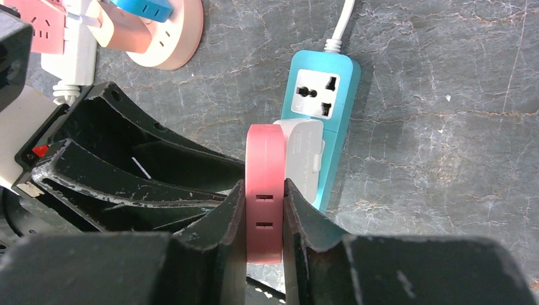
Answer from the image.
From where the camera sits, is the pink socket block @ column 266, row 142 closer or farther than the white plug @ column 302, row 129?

Closer

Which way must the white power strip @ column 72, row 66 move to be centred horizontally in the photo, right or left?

Right

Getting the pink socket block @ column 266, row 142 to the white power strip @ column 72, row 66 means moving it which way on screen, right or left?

Left

